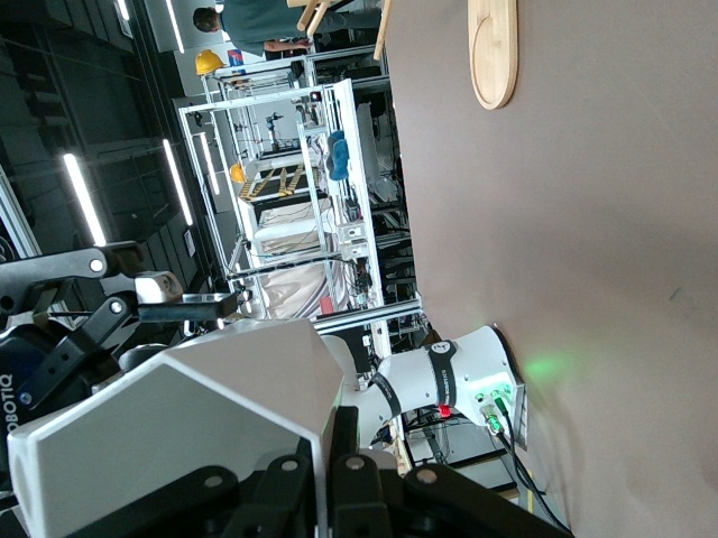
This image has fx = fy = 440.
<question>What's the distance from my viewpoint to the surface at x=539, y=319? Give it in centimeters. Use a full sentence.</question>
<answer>Measured from the camera, the surface at x=539, y=319 is 70.5 cm away.</answer>
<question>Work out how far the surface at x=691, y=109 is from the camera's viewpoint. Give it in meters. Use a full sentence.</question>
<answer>The surface at x=691, y=109 lies at roughly 0.354 m from the camera.</answer>
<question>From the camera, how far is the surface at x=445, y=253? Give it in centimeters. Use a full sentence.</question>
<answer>The distance between the lens and the surface at x=445, y=253 is 117.5 cm.</answer>
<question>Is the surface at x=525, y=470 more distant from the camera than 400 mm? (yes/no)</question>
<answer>Yes</answer>
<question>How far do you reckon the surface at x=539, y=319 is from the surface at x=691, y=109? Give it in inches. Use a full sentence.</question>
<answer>A straight line from the surface at x=539, y=319 to the surface at x=691, y=109 would be 16.2 in long.</answer>
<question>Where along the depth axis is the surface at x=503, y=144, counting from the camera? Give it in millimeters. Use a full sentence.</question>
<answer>From where the picture was taken, the surface at x=503, y=144 is about 704 mm away.</answer>
